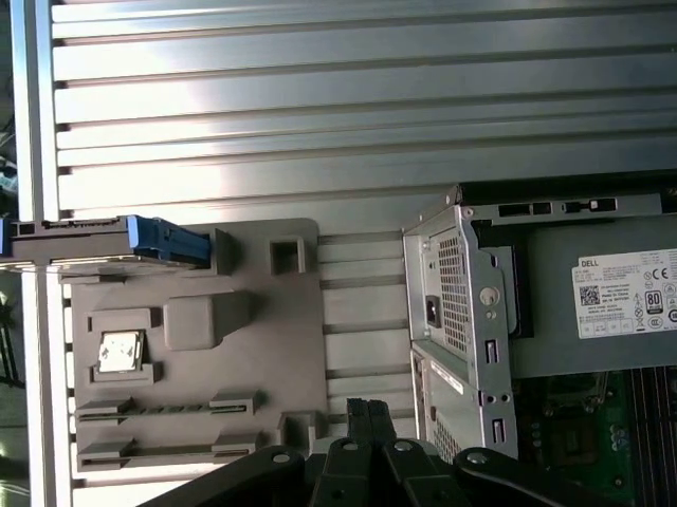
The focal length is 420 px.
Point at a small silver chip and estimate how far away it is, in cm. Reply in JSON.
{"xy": [121, 345], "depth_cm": 35.6}
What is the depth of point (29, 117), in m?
0.38
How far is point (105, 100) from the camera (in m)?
0.38
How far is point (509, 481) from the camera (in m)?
0.10
